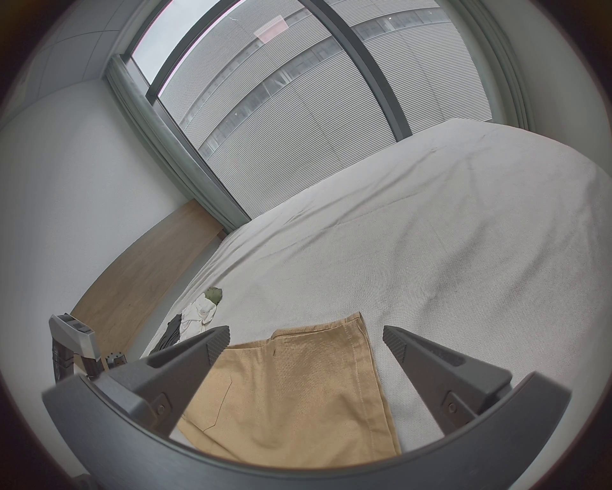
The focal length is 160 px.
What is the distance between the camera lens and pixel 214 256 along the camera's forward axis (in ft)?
3.69

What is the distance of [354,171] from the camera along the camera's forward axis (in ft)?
2.52

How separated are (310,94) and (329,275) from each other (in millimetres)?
1154

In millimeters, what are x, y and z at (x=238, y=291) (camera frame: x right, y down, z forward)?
(-220, 148, 511)

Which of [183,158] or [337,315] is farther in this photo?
[183,158]

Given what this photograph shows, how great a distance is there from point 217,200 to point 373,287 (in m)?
1.40

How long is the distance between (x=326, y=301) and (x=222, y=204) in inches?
52.49

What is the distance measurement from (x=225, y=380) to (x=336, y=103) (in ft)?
4.47

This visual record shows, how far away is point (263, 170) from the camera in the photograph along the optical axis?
3.910 feet

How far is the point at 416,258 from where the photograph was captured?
23.1 cm

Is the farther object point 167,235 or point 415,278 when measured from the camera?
point 167,235

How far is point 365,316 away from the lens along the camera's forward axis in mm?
215

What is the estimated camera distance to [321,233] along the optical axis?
0.47 metres

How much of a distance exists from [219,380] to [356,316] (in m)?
0.30

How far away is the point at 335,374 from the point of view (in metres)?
0.17

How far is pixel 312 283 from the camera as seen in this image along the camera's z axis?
33.7cm

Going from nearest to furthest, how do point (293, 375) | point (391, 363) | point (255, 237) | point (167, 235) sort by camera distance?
point (391, 363) < point (293, 375) < point (255, 237) < point (167, 235)

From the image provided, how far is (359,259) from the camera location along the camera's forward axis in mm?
309

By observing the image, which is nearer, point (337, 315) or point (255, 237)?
point (337, 315)

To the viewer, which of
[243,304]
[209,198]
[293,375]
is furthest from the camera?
[209,198]

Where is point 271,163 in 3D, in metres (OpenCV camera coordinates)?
(-0.258, -0.621, 1.151)

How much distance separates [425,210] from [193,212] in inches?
61.42

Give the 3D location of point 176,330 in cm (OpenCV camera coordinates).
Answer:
(-50.1, 32.9, 49.6)
